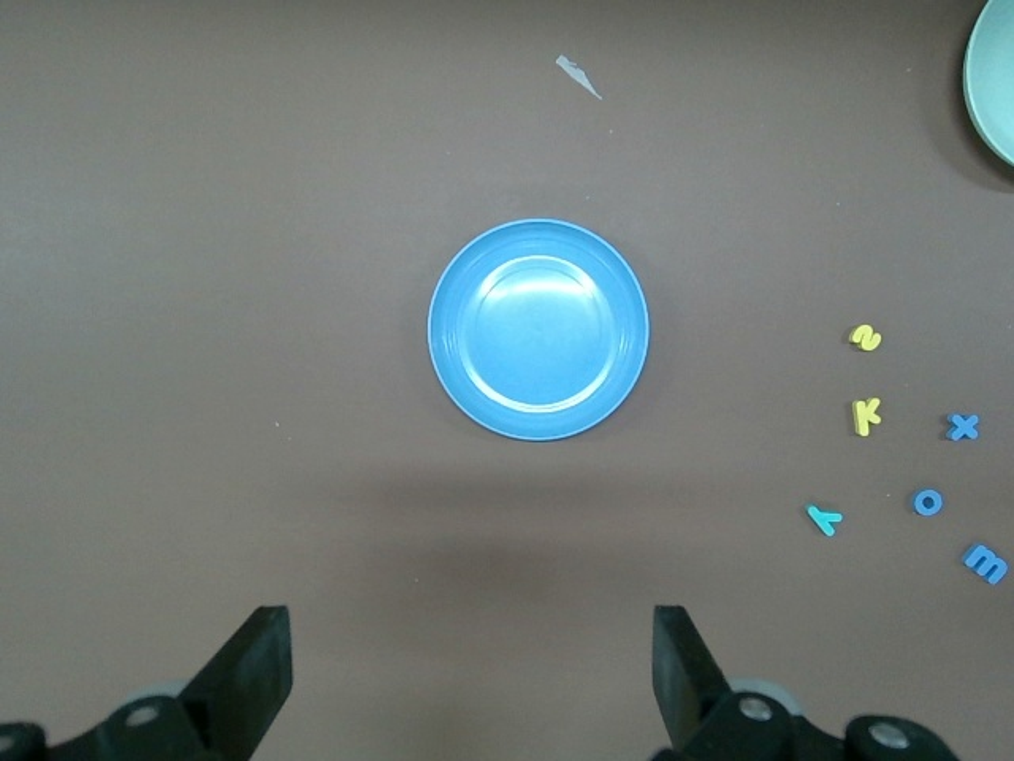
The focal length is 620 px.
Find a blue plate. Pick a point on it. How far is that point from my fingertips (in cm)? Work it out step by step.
Where the fingertips would meet: pixel (473, 619), depth: about 16.4 cm
Blue plate: pixel (536, 309), depth: about 56.3 cm
Ahead = object depth - fingertip depth = 56.3 - 16.4 = 39.9 cm
Right of the fingertips: about 3.3 cm
Down from the fingertips: about -13.3 cm
Straight-line distance = sqrt(ahead^2 + right^2 + down^2) = sqrt(39.9^2 + 3.3^2 + (-13.3)^2) = 42.2 cm
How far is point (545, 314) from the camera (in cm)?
56.3
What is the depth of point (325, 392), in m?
0.586
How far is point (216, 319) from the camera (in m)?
0.584
